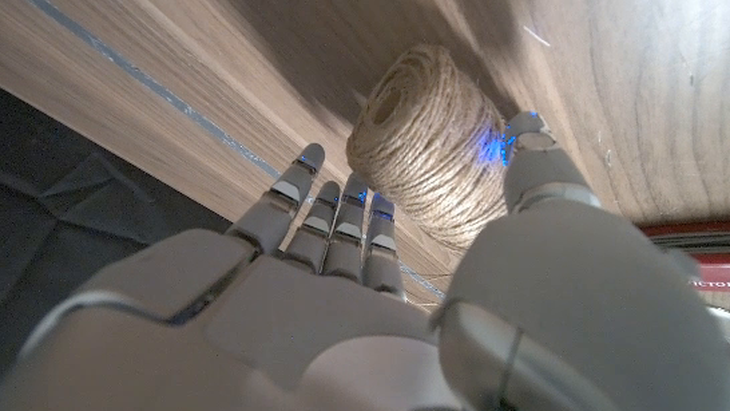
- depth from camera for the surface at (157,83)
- roughly 249 mm
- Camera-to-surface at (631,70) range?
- roughly 129 mm
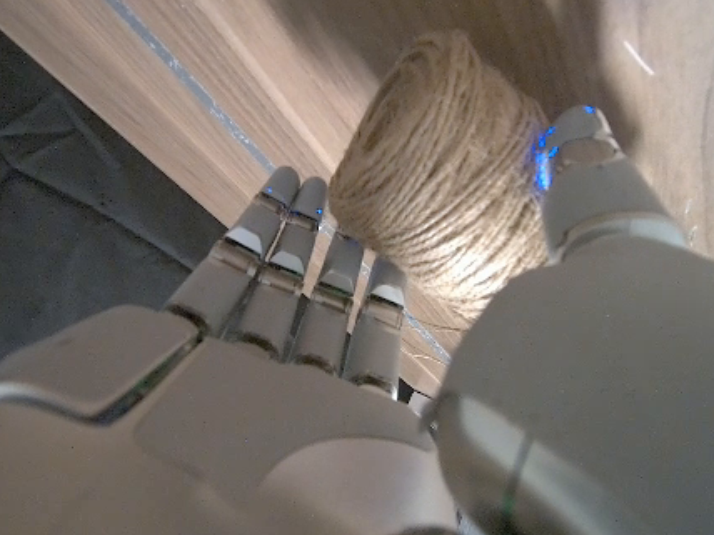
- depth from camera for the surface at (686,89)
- roughly 128 mm
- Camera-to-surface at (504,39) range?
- roughly 142 mm
